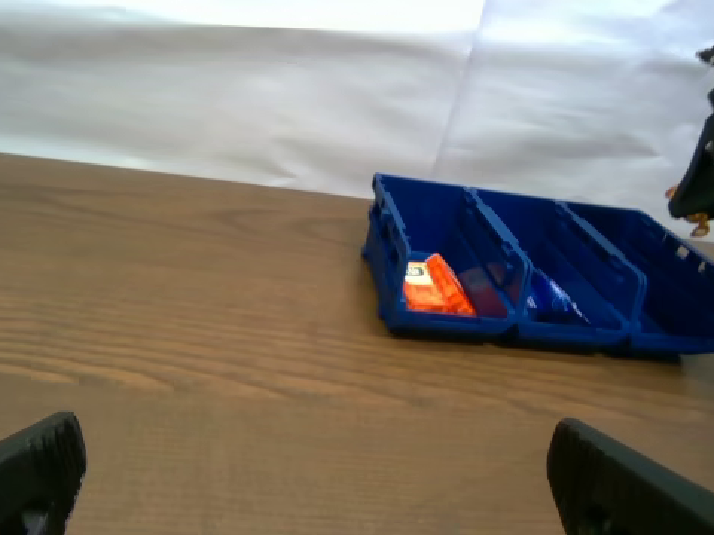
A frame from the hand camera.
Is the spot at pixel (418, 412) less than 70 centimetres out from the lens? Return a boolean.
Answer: true
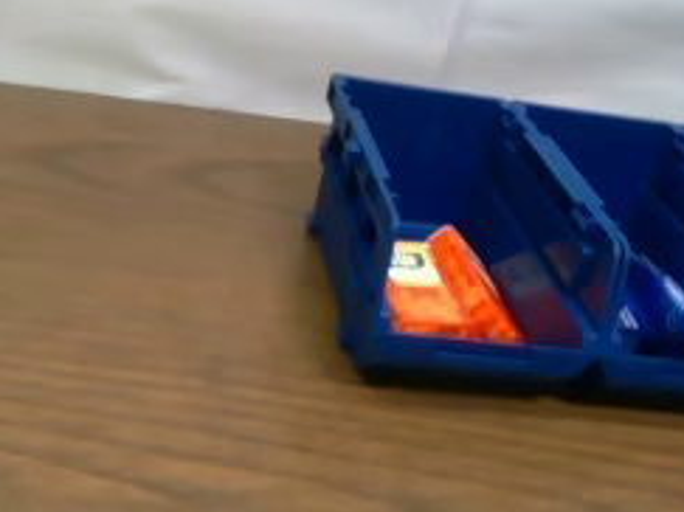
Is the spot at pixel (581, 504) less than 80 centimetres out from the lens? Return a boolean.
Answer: true
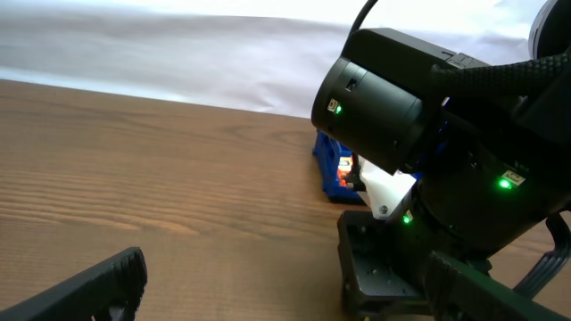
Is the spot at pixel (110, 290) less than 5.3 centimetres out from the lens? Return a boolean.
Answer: false
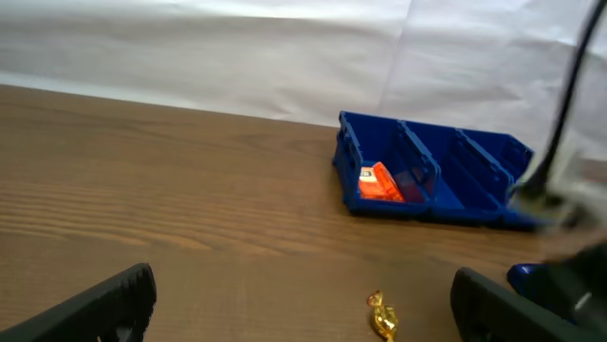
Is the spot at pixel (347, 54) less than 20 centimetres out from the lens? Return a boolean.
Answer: false
